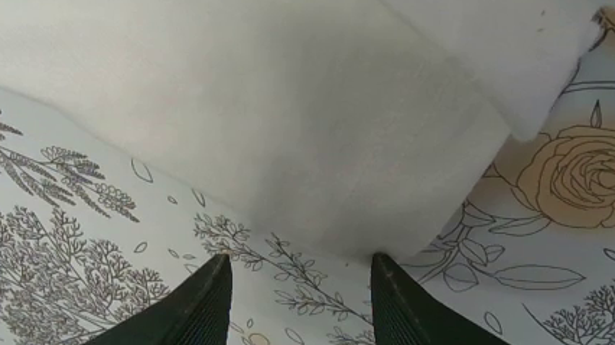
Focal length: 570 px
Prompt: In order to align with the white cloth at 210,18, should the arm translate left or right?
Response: That's left.

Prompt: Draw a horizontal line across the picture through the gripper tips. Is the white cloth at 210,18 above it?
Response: Yes.

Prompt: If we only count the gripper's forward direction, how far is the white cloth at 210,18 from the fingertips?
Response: Something like 2.4 centimeters.

